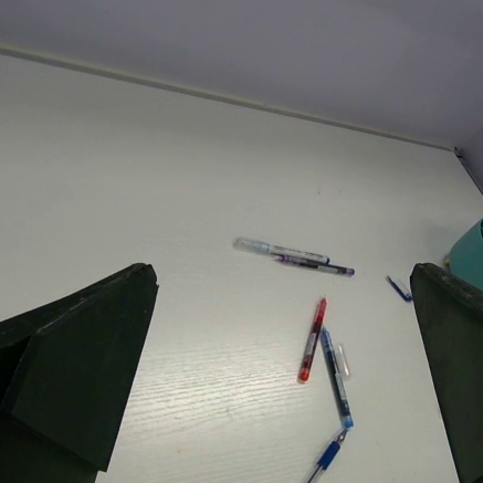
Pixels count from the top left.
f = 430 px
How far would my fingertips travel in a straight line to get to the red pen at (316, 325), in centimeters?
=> 38.7 centimeters
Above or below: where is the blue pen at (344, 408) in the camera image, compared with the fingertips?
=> below
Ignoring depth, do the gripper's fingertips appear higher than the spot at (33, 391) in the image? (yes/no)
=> yes
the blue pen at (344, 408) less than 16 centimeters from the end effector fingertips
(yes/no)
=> no
